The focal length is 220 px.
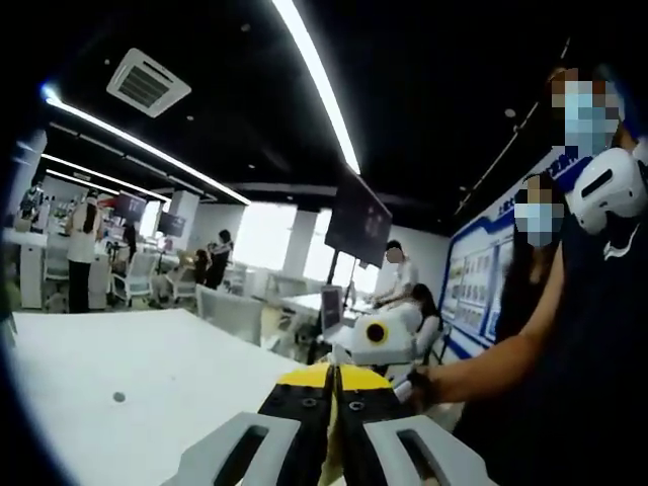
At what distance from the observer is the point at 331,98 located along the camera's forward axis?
1360 millimetres

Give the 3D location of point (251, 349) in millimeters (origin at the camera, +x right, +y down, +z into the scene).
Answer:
(-373, 380, 851)

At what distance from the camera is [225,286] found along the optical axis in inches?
160.79

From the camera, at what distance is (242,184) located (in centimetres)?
433.2

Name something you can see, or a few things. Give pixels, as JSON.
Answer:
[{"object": "white table", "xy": [152, 375]}]

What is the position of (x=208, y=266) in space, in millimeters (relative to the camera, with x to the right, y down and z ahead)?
(-1856, 33, 2738)

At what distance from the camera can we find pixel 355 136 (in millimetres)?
2303

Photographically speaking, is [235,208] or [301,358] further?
[235,208]

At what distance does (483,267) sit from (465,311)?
26.98 inches

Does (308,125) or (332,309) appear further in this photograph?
(308,125)

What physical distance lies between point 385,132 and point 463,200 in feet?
6.32

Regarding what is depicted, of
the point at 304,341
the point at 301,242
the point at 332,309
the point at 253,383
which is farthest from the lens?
the point at 301,242

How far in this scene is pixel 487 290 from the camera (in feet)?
6.81

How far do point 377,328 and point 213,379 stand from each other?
0.60 m

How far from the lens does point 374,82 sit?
137.5cm

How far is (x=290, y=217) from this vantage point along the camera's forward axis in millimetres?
5120

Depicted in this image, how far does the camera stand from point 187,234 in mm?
5085

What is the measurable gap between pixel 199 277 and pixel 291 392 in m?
3.24
